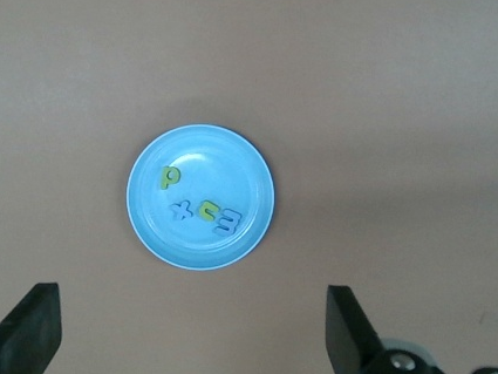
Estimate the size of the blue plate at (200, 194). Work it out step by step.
Real size ≈ 19.9 cm
Opposite edges: (127, 196), (273, 196)
Size in pixels = 273 - 127 = 146 px
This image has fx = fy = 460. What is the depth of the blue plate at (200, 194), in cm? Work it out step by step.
Distance = focal length · real size / size in pixels = 460 · 19.9 / 146 = 62.7 cm
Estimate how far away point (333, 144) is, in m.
0.638
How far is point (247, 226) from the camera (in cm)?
63.1
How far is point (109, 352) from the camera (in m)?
0.650
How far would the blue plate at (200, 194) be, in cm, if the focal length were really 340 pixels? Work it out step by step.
Distance = focal length · real size / size in pixels = 340 · 19.9 / 146 = 46.3 cm
